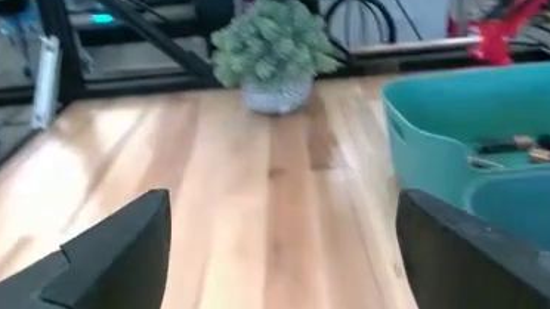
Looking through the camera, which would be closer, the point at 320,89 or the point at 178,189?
the point at 178,189

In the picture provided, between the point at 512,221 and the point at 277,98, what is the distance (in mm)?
349

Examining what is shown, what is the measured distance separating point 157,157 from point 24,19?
43.9 centimetres

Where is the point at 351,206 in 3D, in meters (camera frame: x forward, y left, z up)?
(0.426, -0.064, -0.044)

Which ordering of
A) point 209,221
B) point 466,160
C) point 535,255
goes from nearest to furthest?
point 535,255 → point 466,160 → point 209,221

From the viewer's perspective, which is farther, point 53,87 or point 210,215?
point 53,87

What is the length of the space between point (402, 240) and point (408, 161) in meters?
0.31

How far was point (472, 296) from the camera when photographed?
0.08m

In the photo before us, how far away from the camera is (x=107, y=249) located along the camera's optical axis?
75 millimetres

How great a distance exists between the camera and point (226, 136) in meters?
0.58

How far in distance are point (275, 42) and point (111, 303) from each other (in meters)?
0.51

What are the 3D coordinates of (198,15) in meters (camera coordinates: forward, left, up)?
(1.150, 0.189, 0.341)

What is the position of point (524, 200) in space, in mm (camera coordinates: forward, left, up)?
(303, -149, -27)

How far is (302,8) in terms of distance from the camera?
57.1 cm

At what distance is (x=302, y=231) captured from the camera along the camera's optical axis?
0.40 metres

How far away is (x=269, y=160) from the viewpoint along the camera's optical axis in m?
0.52

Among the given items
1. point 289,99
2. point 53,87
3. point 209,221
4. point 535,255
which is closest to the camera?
point 535,255

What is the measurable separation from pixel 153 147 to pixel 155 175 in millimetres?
75

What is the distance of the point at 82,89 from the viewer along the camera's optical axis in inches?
30.37

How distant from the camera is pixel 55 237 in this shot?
41.3 centimetres

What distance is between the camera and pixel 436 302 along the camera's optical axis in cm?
9.3

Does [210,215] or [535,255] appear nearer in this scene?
[535,255]
